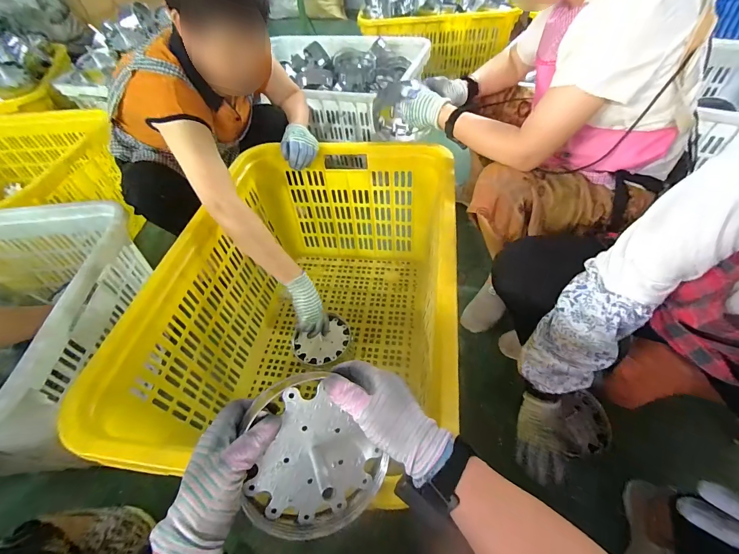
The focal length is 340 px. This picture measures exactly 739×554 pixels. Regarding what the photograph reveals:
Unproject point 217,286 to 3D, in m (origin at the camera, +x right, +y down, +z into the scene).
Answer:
(-0.385, 0.024, 0.855)

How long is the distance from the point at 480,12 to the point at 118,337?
2.065 metres

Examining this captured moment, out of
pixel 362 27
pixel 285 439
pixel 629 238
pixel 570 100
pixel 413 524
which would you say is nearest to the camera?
pixel 285 439

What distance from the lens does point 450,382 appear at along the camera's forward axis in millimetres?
472

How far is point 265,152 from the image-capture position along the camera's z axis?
3.221 feet

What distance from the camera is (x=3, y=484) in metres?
0.800

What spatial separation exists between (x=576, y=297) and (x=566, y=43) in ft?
1.456

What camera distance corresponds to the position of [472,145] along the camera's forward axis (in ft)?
2.427

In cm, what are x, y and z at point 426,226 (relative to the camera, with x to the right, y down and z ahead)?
(18.5, -16.4, 108.9)

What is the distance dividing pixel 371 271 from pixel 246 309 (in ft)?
1.403

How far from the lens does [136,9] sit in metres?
1.577

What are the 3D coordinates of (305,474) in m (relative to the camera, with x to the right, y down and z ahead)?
(-0.068, 0.208, 0.353)

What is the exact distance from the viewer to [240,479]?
297mm

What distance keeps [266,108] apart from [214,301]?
2.128 feet

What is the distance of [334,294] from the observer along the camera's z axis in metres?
1.121

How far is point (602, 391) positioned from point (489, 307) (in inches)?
13.61

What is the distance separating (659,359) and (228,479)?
2.811ft

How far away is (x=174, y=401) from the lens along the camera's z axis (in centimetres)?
70.9

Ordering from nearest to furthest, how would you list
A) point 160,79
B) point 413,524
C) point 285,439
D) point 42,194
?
1. point 285,439
2. point 160,79
3. point 413,524
4. point 42,194

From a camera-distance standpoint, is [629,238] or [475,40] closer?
[629,238]

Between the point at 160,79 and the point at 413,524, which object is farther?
the point at 413,524

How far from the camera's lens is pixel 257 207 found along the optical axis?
986mm
